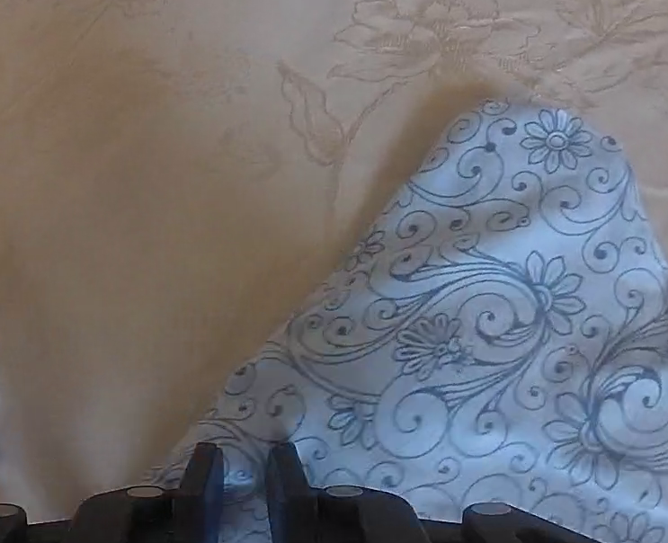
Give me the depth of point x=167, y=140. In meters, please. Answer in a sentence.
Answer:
The depth of point x=167, y=140 is 0.228 m.
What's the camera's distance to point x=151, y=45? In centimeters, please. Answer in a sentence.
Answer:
The range from the camera to point x=151, y=45 is 25.8 cm.
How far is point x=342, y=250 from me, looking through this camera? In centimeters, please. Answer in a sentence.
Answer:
From where the picture was taken, point x=342, y=250 is about 19.7 cm away.
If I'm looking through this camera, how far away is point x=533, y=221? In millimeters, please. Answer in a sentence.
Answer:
The z-distance from the camera to point x=533, y=221 is 177 mm.
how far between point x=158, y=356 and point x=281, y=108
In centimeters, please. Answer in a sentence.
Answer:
The straight-line distance between point x=158, y=356 and point x=281, y=108 is 9.8 cm.
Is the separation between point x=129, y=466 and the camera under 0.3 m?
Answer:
Yes.
